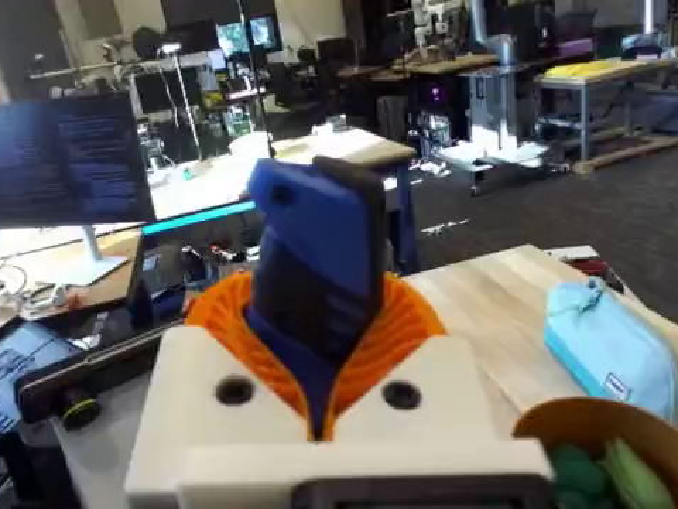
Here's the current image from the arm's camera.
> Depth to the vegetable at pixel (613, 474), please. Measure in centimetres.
About 45.0cm from the camera.
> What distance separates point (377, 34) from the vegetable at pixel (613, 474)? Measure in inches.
About 238.0in.
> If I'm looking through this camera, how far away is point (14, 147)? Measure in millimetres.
1392mm, roughly.
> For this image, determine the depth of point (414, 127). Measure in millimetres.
5084mm, roughly.
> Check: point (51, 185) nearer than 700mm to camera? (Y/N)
N
